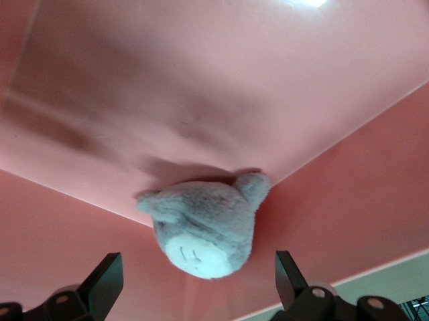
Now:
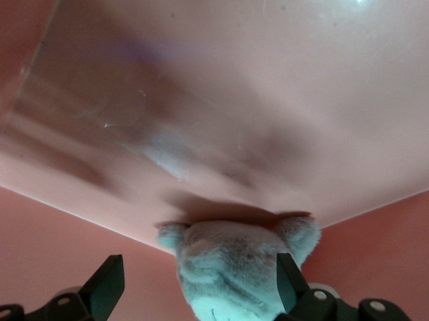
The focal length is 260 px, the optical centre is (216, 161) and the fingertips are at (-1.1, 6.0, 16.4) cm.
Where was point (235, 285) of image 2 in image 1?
[195, 220]
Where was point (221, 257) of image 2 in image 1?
[182, 200]
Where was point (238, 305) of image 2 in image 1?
[198, 237]
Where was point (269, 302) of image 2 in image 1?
[223, 232]
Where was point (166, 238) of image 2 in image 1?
[143, 203]
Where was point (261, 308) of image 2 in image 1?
[217, 238]
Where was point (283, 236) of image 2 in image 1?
[238, 187]
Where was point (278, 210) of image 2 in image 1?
[234, 168]
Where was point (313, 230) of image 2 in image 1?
[262, 180]
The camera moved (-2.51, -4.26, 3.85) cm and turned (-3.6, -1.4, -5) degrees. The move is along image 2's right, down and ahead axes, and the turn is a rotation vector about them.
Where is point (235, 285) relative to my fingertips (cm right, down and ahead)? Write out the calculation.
In image 1: (195, 220)
Lens distortion: small
Corrected for the turn = (195, 220) rotated by (3.6, 1.4, 5) degrees = (197, 201)
Parallax in y = 201 - 285 = -84 px
Pixels from centre = 201 - 161 = 40 px
Depth = (focal length × move down - pixels from centre × move ahead) / parallax = (260 × (-4.26) - 40 × 3.85) / (-84) = (-1107.6 - 154) / (-84) = -1261.6 / (-84) = 15.0 cm
Right of the camera = (x - centre x) × depth / focal length = (235 - 216) × 15.0 / 260 = 1.1 cm
Down from the camera = (y - centre y) × depth / focal length = (285 - 161) × 15.0 / 260 = 7.2 cm
Offset = (right, down, depth) - fingertips = (1.1, 7.2, 15.0) - (-1.1, 6.0, 16.4) = (2.2, 1.2, -1.4) cm
Between the fingers? maybe
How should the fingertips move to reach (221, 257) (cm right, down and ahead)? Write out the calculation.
In image 1: (182, 200)
Lens distortion: small
Corrected for the turn = (182, 200) rotated by (3.6, 1.4, 5) degrees = (186, 181)
Parallax in y = 181 - 257 = -76 px
Pixels from centre = 181 - 161 = 20 px
Depth = (focal length × move down - pixels from centre × move ahead) / parallax = (260 × (-4.26) - 20 × 3.85) / (-76) = (-1107.6 - 77) / (-76) = -1184.6 / (-76) = 15.6 cm
Right of the camera = (x - centre x) × depth / focal length = (221 - 216) × 15.6 / 260 = 0.3 cm
Down from the camera = (y - centre y) × depth / focal length = (257 - 161) × 15.6 / 260 = 5.8 cm
Offset = (right, down, depth) - fingertips = (0.3, 5.8, 15.6) - (-1.1, 6.0, 16.4) = (1.4, -0.2, -0.8) cm
Between the fingers? yes
